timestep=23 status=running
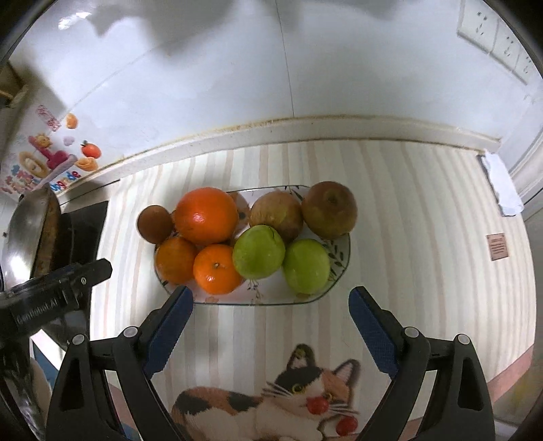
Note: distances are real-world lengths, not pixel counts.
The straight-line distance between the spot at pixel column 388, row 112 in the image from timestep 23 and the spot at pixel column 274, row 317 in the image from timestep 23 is 37.8 cm.
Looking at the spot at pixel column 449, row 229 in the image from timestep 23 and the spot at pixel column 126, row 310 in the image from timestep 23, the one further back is the spot at pixel column 126, row 310 in the image from timestep 23.
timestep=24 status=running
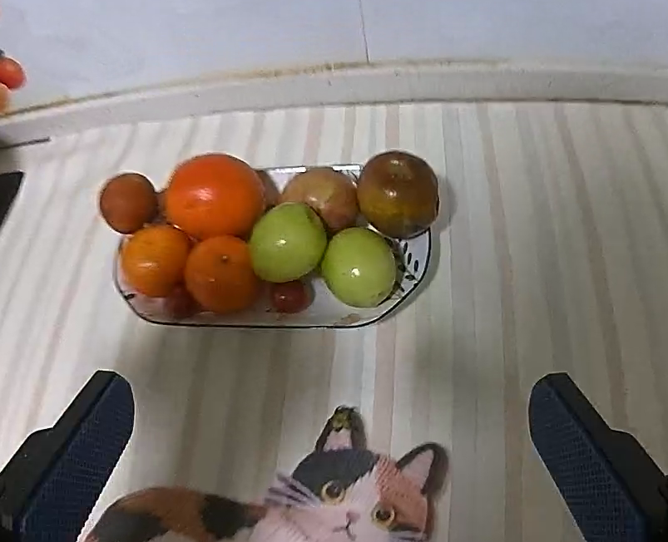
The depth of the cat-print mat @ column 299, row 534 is 32.7 cm.
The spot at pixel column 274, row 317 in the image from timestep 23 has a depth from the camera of 25.2 cm.
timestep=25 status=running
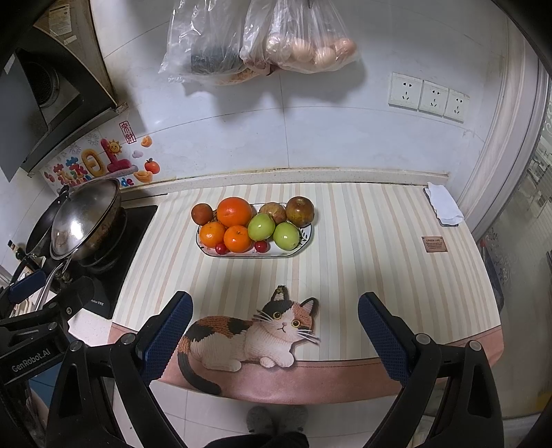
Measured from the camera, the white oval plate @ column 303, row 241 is 46.4 cm away.
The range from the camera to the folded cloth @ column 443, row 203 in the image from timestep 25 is 48.0 cm.
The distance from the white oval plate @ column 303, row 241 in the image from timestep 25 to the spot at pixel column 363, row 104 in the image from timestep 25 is 36.7 cm.
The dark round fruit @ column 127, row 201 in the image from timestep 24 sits 41.3 cm from the camera.
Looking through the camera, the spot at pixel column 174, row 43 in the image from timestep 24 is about 48.9 cm away.
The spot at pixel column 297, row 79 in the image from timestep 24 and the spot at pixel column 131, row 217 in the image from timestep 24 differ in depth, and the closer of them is the spot at pixel column 131, row 217 in the image from timestep 24.
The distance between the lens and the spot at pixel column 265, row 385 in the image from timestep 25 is 30.6 cm.
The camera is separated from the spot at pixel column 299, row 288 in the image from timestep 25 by 42.0 cm.
